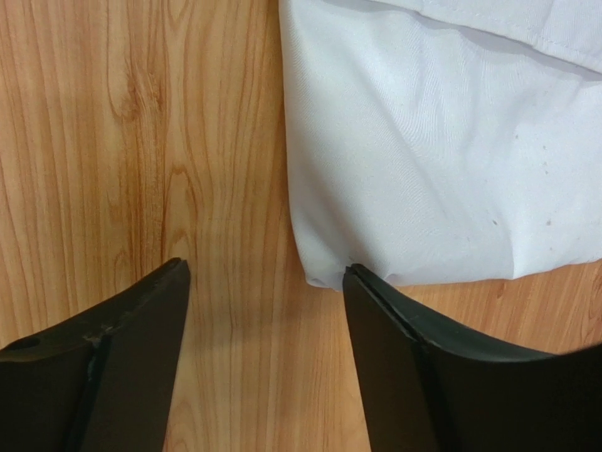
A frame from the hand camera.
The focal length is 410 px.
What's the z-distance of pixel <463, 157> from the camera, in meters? 0.177
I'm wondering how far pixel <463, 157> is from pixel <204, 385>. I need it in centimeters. 14.8
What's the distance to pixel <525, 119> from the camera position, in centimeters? 18.9
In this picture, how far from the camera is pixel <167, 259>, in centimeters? 14.9
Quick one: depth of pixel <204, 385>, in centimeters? 17.2
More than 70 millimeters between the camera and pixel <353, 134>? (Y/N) Y
